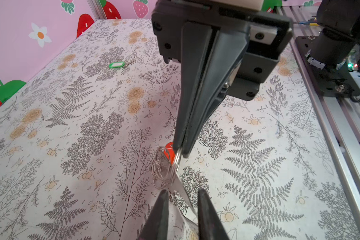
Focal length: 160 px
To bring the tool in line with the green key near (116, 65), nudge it left.
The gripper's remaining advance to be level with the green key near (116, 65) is 38 centimetres.
